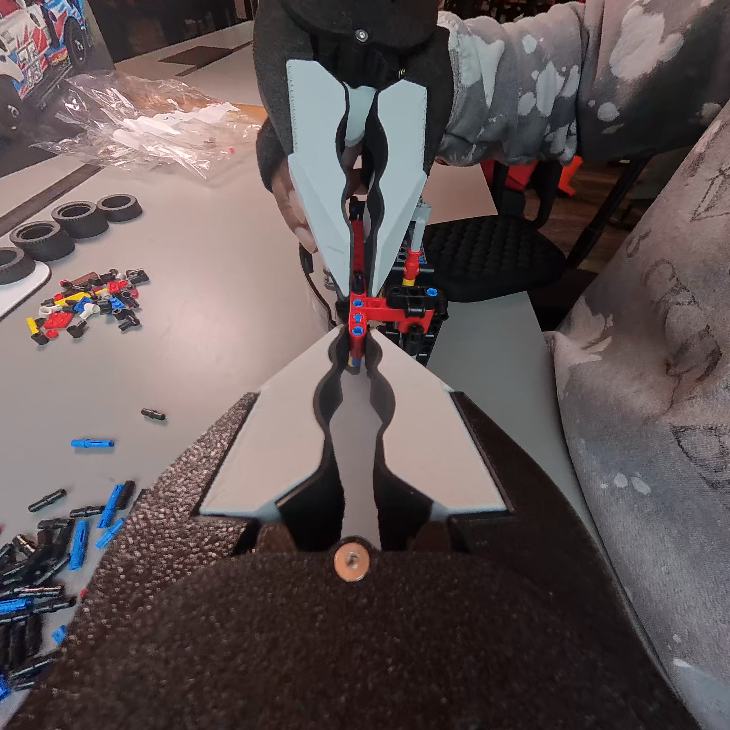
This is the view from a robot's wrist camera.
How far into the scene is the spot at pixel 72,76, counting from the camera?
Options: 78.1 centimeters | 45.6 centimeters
45.6 centimeters

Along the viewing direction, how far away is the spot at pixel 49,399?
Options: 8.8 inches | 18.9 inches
8.8 inches

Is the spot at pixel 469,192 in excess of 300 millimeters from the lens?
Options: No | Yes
Yes

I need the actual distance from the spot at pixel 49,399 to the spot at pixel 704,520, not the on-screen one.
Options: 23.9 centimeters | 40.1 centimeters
40.1 centimeters

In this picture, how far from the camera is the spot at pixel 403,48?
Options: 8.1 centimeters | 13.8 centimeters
13.8 centimeters

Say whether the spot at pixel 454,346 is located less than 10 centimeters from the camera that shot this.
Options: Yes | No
No

